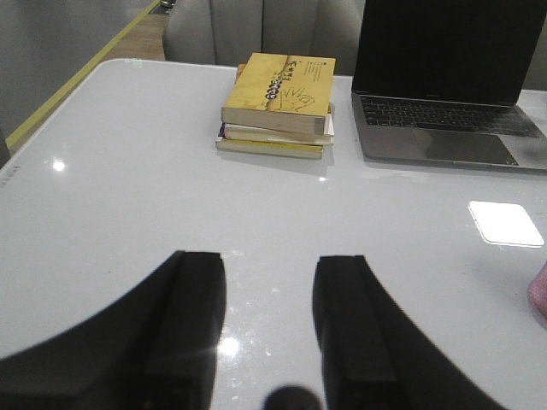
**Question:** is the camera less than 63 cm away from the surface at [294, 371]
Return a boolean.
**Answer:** True

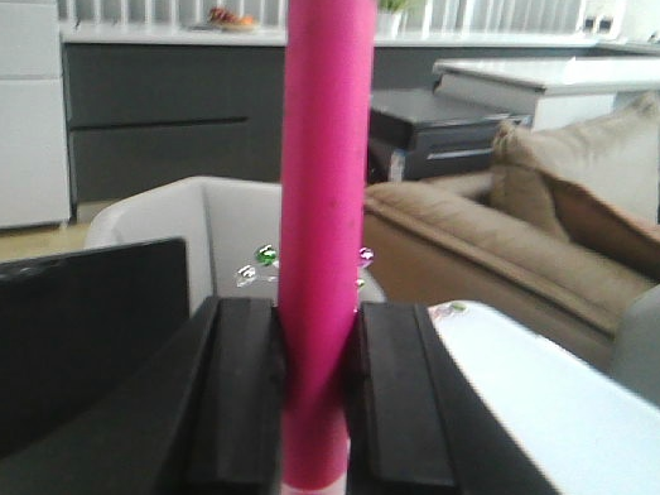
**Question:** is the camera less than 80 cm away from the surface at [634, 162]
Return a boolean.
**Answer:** False

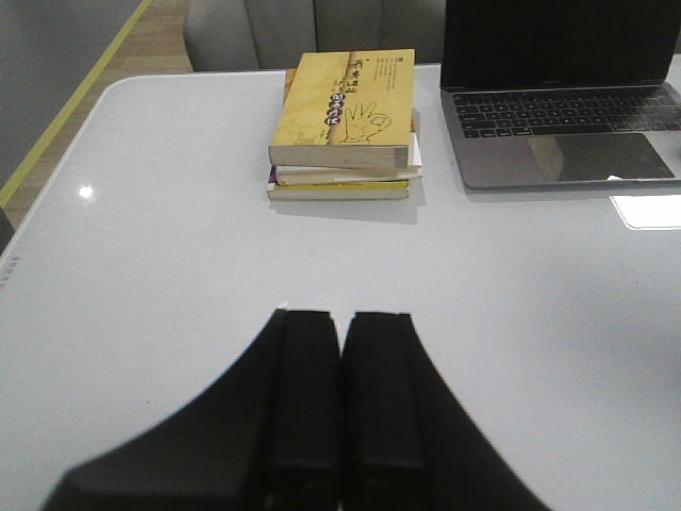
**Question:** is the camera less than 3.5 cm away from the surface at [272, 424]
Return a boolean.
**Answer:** False

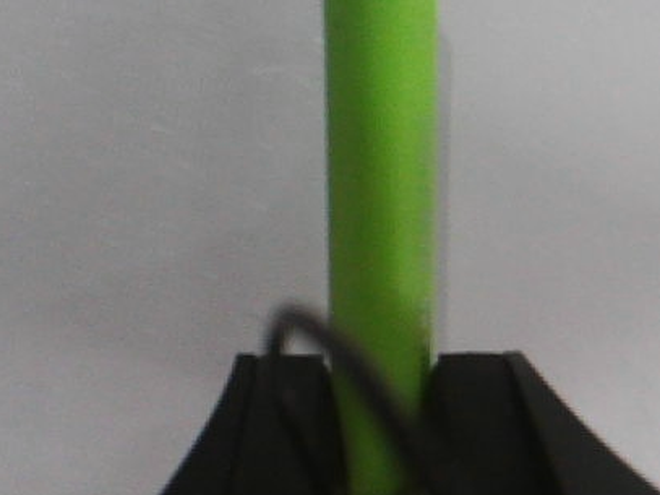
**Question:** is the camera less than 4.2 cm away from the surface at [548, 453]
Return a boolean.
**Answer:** False

